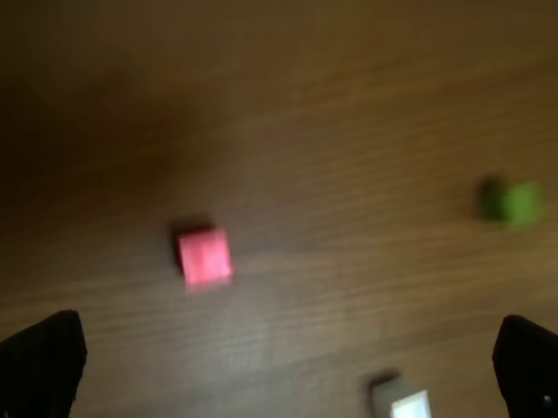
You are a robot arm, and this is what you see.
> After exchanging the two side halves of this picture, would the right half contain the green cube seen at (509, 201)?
no
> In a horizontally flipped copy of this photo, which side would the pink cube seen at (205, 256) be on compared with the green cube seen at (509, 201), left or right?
right
